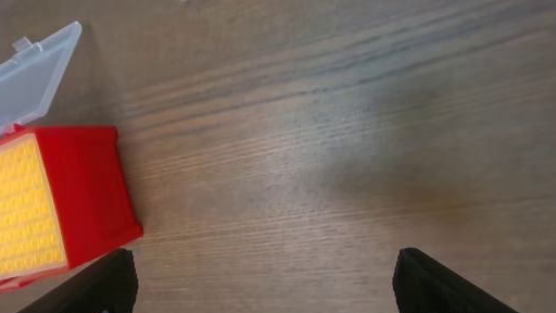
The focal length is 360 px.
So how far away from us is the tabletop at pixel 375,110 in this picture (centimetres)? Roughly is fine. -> 19 centimetres
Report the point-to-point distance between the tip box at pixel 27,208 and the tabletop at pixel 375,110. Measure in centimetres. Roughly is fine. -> 21 centimetres
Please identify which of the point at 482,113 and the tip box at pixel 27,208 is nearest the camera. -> The point at 482,113
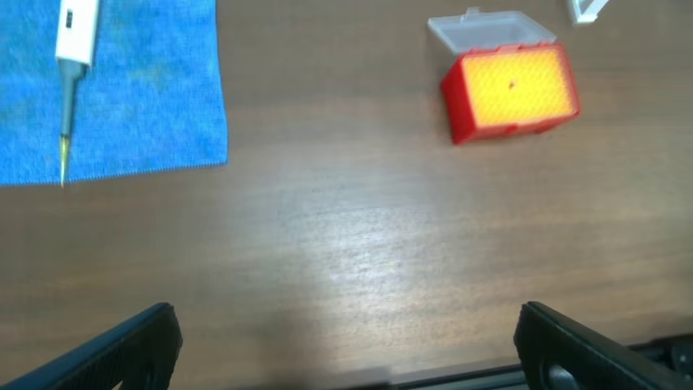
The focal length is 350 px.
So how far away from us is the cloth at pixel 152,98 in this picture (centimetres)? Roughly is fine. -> 39 centimetres
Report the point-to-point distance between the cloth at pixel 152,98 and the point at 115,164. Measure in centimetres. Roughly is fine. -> 8 centimetres
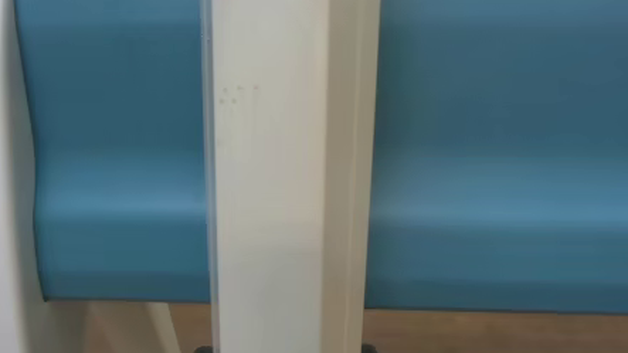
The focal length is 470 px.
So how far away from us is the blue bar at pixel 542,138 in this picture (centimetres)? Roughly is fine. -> 9 centimetres
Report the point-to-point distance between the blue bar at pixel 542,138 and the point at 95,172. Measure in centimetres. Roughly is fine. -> 8 centimetres
